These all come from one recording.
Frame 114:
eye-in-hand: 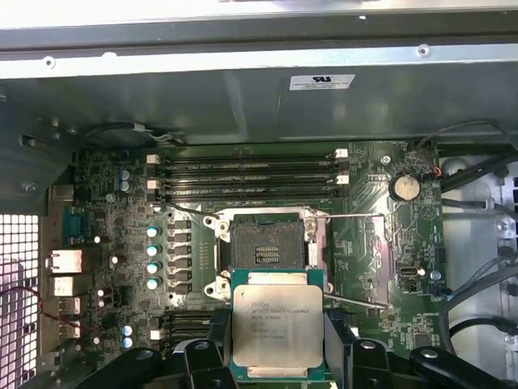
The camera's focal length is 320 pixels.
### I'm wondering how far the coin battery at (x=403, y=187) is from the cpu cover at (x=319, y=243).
8.1 cm

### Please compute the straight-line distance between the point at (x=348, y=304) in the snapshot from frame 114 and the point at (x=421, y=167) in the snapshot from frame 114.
12.7 cm

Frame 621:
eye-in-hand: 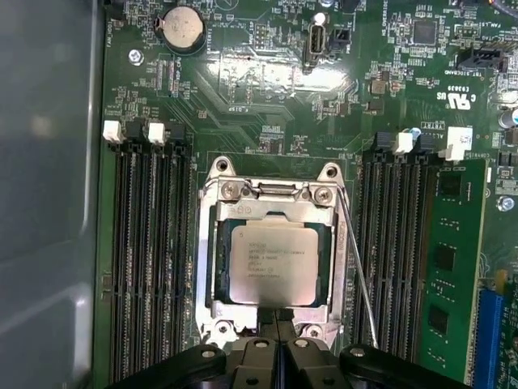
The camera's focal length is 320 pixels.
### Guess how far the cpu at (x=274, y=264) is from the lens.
15.8 cm

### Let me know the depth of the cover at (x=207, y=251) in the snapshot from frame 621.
16.4 cm

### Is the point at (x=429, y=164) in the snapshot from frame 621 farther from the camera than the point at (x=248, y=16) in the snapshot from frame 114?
yes

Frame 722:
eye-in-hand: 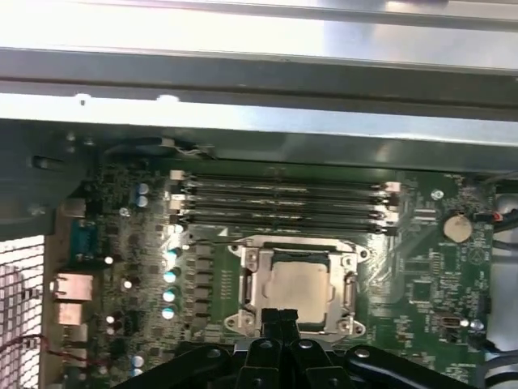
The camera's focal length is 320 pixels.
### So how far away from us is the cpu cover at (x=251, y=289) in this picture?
23.0 cm

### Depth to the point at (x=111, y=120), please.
8.6 cm

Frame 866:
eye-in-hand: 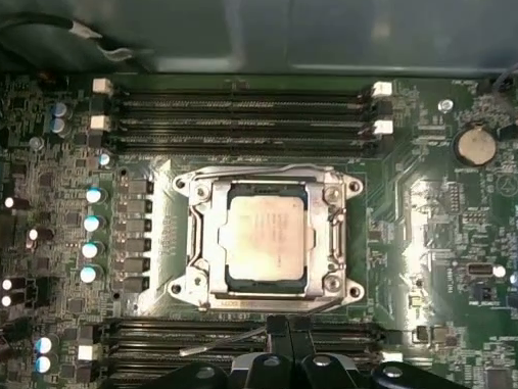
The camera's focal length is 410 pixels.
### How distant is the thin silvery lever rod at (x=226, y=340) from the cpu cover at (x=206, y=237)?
5.4 cm

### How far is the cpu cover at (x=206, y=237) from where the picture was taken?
21.4 cm

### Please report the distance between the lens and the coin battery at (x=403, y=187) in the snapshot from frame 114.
25.6 cm

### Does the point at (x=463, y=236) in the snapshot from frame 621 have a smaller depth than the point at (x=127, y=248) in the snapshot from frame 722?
yes

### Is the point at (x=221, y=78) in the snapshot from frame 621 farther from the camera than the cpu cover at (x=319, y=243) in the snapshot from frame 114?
no

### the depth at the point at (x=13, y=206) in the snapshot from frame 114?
20.6 cm

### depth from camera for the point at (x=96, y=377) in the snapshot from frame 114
9.4 cm

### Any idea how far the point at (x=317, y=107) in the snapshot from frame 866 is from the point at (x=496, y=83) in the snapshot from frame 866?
9.4 cm

